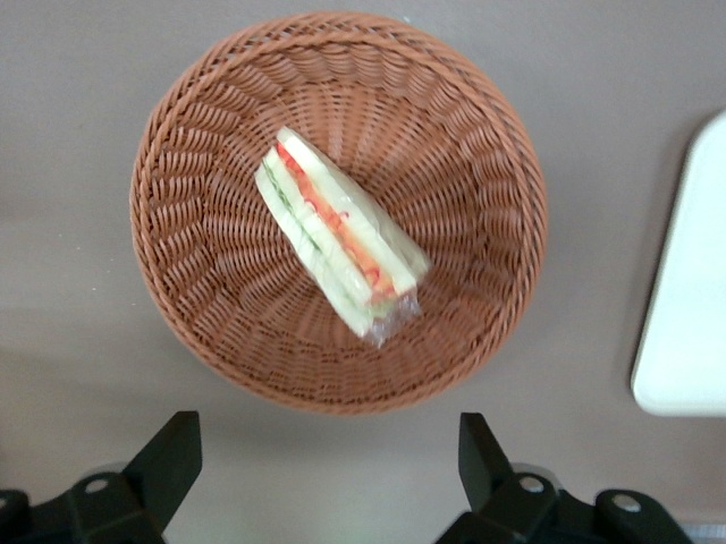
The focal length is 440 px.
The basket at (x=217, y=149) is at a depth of 327 mm.
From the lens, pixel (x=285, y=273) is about 362 mm away.
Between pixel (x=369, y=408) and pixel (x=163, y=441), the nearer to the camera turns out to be pixel (x=163, y=441).
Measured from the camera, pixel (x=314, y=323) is 380 mm away.
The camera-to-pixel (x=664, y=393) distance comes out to 410 mm.
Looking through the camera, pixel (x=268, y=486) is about 474 mm away.
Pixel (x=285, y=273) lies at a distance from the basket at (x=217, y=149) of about 109 mm.
